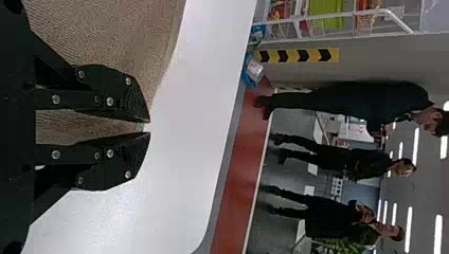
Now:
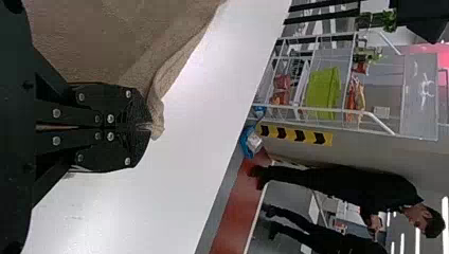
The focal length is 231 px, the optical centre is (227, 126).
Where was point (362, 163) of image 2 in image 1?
[371, 75]
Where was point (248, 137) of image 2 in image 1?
[247, 65]
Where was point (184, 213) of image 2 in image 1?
[200, 128]
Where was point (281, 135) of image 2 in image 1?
[282, 59]
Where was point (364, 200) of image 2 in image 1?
[373, 113]
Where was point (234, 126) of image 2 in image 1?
[243, 16]
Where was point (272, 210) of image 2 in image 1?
[280, 138]
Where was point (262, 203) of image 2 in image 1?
[269, 133]
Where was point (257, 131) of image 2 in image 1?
[257, 58]
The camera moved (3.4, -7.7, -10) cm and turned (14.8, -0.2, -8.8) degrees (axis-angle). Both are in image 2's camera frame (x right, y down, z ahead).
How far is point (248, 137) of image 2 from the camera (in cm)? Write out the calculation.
In image 1: (247, 65)
Lens distortion: small
Corrected for the turn = (247, 65) rotated by (-14.8, 0.2, 8.8) degrees = (251, 129)
Shift in y = 129 - 137 = -8 px, too small to triangulate
Estimated depth ≈ 227.1 cm
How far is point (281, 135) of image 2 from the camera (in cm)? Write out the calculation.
In image 1: (282, 59)
Lens distortion: small
Corrected for the turn = (282, 59) rotated by (-14.8, 0.2, 8.8) degrees = (286, 129)
Shift in y = 129 - 135 = -6 px, too small to triangulate
Estimated depth ≈ 243.9 cm
